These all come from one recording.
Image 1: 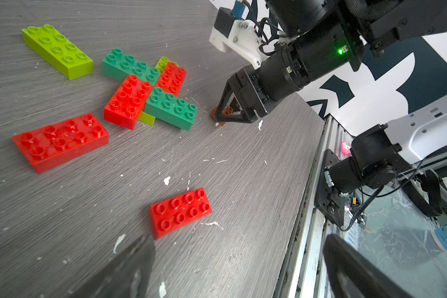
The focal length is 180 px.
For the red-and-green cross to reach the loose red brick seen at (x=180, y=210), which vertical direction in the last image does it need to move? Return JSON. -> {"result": "down"}
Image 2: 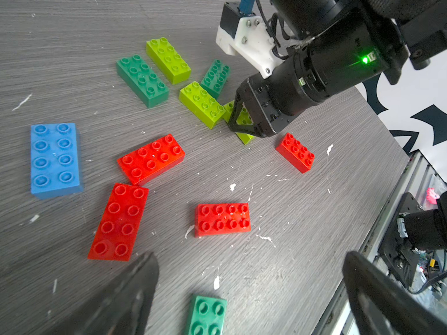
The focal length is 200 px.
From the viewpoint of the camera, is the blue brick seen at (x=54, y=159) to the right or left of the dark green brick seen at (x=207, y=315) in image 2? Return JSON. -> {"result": "left"}
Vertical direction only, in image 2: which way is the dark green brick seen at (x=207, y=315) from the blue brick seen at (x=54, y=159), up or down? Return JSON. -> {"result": "down"}
